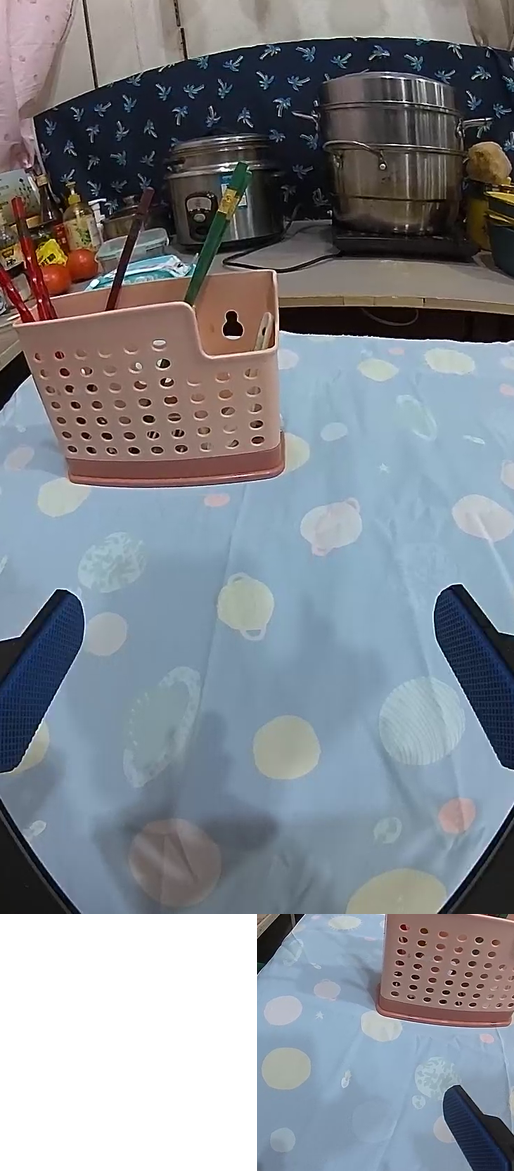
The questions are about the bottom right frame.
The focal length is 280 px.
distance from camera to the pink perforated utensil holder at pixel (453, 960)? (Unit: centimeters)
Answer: It's roughly 27 centimeters from the lens.
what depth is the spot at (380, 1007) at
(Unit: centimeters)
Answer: About 34 centimeters from the camera.
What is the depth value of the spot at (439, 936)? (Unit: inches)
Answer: Estimated at 10 inches.
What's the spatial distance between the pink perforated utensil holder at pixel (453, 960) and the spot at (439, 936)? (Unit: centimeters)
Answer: Around 3 centimeters, point to point.
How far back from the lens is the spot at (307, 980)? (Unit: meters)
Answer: Its depth is about 0.36 meters.
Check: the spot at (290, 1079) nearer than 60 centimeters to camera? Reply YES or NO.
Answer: YES.
